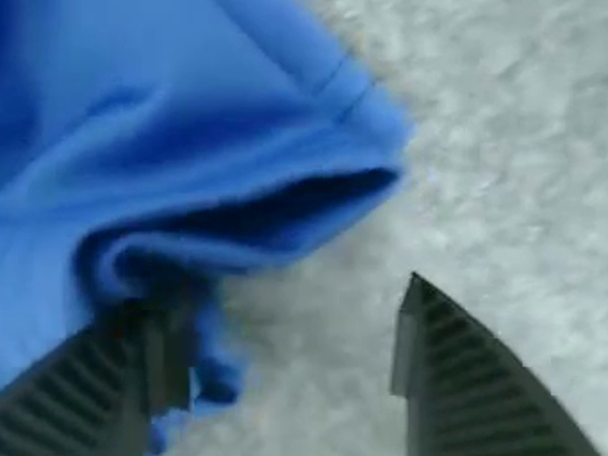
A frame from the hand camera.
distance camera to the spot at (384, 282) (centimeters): 14.9
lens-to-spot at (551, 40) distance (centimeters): 13.3
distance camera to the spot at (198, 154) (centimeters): 12.9
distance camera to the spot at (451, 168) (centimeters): 14.1
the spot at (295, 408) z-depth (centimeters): 15.8
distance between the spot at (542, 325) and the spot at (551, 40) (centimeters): 5.0
